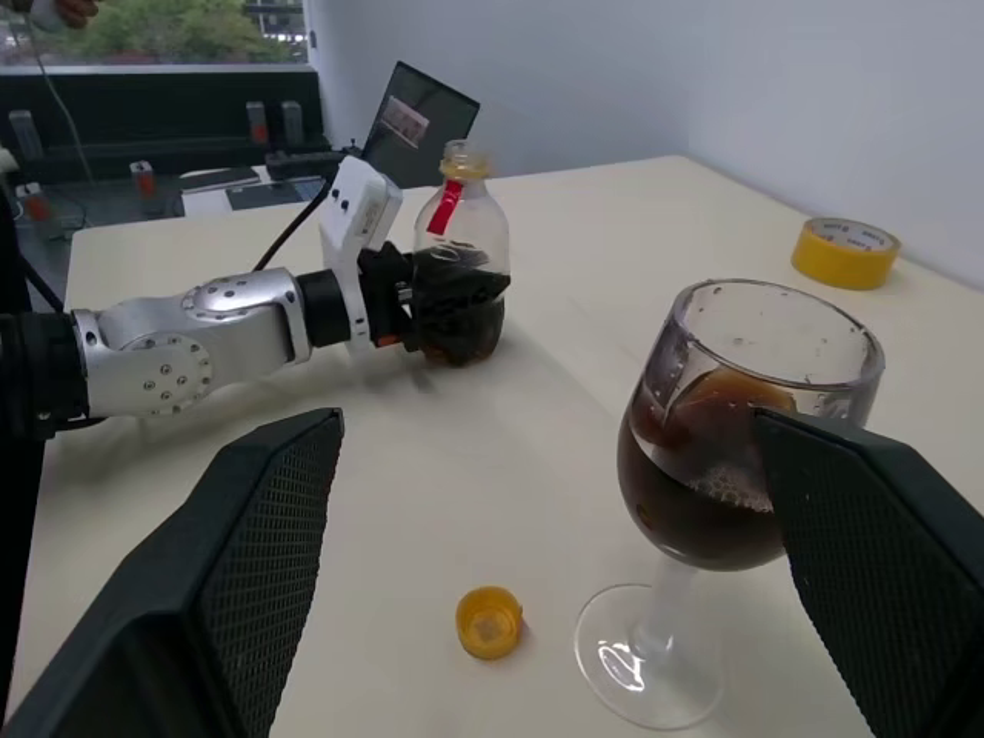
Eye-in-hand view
Assuming grippers parked at each side edge of the image and the closer one picks things up, will the right gripper pick up the yellow tape roll?
Answer:
yes
Between saying the yellow tape roll is on the photo's right and saying it is on the photo's left, which is accurate, the first or the second?
Answer:
the first
Set down on a tray, which would leave more free space on it, the yellow cap near (x=489, y=614) or the dark drink?
Answer:
the yellow cap
If both were moved onto an empty tray, which would take up more of its surface, the yellow cap near (x=489, y=614) or the yellow tape roll?
Answer:
the yellow tape roll
If the robot must leave behind whichever item appears nearer the top of the photo, which of the yellow cap near (x=489, y=614) or the yellow tape roll does it take?
Answer:
the yellow cap
